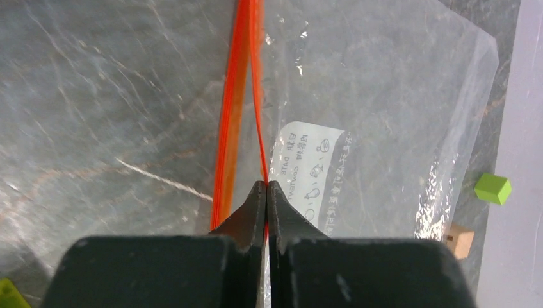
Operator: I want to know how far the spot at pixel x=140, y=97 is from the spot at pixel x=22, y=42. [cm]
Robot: Roughly 4.8 cm
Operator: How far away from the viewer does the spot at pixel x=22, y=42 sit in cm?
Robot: Roughly 11.3 cm
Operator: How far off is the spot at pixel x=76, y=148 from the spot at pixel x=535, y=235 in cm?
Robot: Roughly 51.1 cm
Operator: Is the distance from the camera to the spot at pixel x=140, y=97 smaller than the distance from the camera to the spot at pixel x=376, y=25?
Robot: Yes
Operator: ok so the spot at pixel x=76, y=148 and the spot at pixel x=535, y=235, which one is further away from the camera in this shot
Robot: The spot at pixel x=535, y=235
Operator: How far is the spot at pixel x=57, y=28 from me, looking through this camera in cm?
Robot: Roughly 11.7 cm
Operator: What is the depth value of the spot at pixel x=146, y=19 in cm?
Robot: Roughly 13.2 cm
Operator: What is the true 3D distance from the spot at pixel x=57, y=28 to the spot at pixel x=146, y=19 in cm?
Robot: Roughly 3.7 cm
